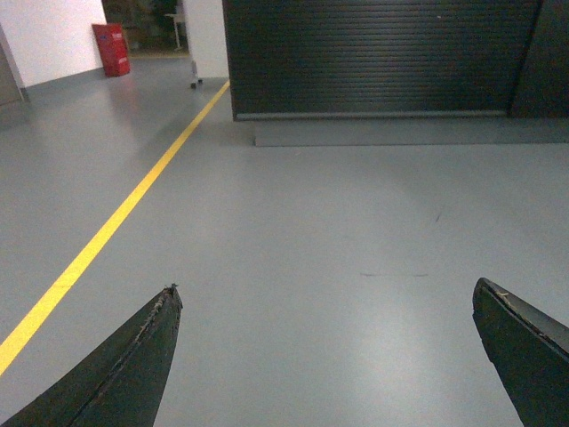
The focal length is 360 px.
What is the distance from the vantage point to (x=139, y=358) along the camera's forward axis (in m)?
0.077

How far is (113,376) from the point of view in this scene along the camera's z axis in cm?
6.9

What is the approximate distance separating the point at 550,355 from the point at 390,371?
74.3 centimetres

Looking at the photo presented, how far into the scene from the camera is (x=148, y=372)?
82mm

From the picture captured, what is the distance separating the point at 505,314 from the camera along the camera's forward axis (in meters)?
0.084

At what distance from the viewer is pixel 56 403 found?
6.3 cm

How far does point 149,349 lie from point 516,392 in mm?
86

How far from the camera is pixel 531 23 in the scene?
1.549 metres

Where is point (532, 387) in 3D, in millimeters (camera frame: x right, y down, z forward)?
(53, 36, 78)

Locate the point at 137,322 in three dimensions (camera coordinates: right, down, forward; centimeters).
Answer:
(-3.6, 2.3, 8.3)

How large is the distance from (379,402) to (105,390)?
72.6 centimetres

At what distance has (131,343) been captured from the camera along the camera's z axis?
0.076 m

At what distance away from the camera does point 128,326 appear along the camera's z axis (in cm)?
8.2

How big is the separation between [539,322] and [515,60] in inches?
77.37

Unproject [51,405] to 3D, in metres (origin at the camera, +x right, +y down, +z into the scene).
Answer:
(-0.042, 0.032, 0.063)

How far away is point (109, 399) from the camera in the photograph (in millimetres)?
69
